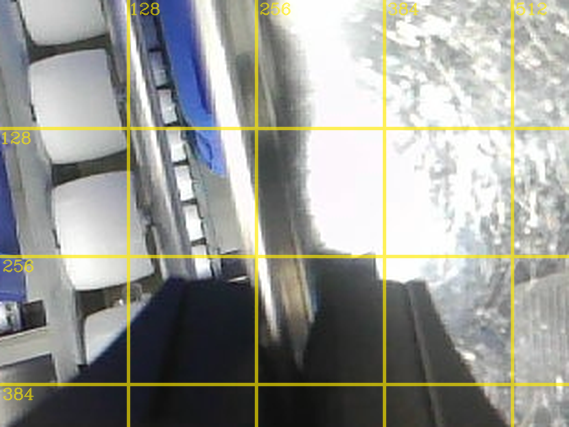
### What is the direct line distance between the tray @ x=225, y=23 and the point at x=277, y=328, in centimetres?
around 4.7cm

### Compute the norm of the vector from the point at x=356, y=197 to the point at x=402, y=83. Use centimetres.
around 2.1cm

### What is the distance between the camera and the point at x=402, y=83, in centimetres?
around 15.2cm

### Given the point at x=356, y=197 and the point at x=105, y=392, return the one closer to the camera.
the point at x=105, y=392

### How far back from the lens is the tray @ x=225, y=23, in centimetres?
around 13.2cm

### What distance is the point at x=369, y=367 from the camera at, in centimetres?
around 9.4cm

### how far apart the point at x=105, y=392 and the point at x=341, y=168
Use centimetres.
around 7.0cm

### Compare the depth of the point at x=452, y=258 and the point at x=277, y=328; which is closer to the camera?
the point at x=277, y=328

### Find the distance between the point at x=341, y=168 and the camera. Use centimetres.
around 14.9cm

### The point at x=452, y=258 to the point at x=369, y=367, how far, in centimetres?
around 6.9cm

